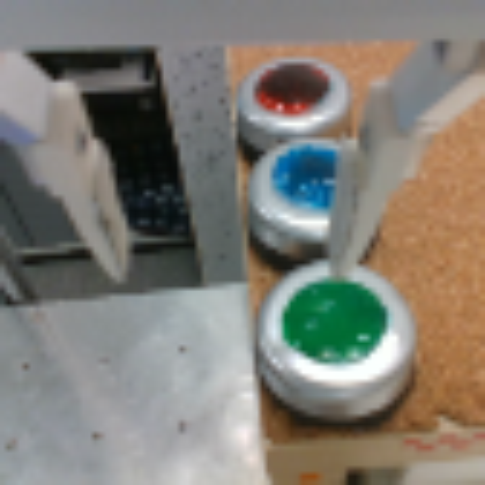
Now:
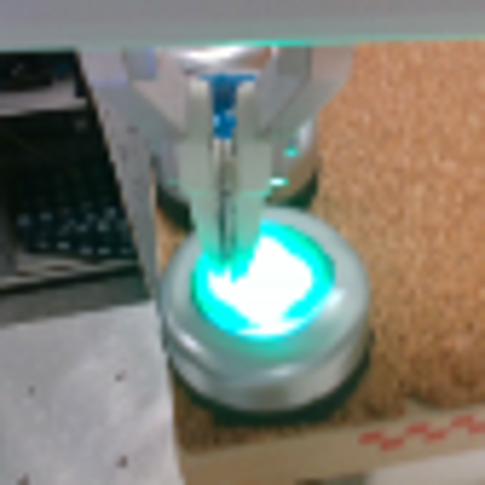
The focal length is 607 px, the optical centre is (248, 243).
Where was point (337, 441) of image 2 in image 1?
[384, 443]
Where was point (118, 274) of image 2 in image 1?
[172, 247]
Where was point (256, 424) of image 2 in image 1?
[324, 426]
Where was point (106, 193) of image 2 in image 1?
[165, 169]
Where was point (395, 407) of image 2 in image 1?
[430, 421]
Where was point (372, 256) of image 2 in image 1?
[420, 299]
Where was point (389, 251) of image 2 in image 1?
[435, 295]
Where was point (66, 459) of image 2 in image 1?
[134, 421]
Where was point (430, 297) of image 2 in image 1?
[464, 337]
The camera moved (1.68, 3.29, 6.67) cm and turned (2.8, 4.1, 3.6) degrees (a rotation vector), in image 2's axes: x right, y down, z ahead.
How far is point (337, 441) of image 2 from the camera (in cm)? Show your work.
Match in image 1: (384, 443)
Lens distortion: small
With the camera's turn undone = (384, 443) rotated by (-2.8, -4.1, -3.6) degrees = (354, 466)
Parallax in y = 466 - 441 = 25 px
Pixels from centre = 466 - 243 = 223 px
Depth = (focal length · move down - pixels from centre · move ahead) / parallax = (607 · 3.29 - 223 · 6.67) / 25 = (1997.03 - 1487.41) / 25 = 509.62 / 25 = 20.4 cm
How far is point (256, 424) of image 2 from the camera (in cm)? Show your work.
Match in image 1: (324, 426)
Lens distortion: small
With the camera's turn undone = (324, 426) rotated by (-2.8, -4.1, -3.6) degrees = (293, 454)
Parallax in x = 293 - 256 = 37 px
Pixels from centre = 293 - 248 = 45 px
Depth = (focal length · move right - pixels from centre · move ahead) / parallax = (607 · 1.68 - 45 · 6.67) / 37 = (1019.76 - 300.15) / 37 = 719.61 / 37 = 19.4 cm
